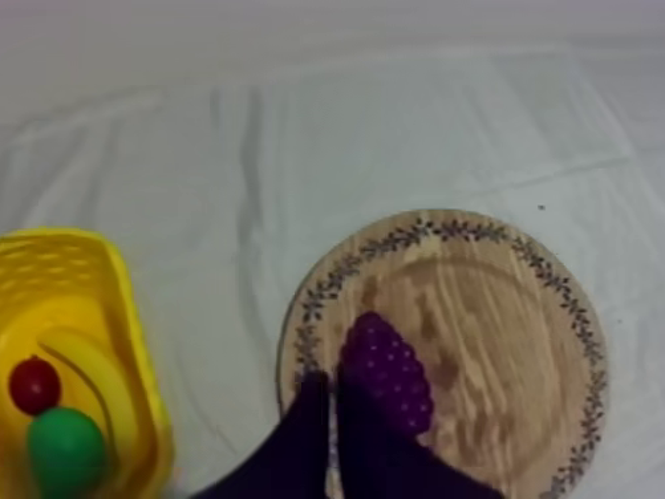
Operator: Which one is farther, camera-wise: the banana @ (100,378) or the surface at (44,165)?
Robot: That's the surface at (44,165).
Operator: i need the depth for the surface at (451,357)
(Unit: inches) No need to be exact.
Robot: Maybe 18 in.
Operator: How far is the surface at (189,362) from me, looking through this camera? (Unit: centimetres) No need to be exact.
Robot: That's 45 cm.
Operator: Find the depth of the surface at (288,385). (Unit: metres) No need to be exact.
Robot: About 0.44 m.
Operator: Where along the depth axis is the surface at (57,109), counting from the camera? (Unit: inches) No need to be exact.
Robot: Maybe 21 in.
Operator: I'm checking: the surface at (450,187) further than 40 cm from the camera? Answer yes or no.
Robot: Yes
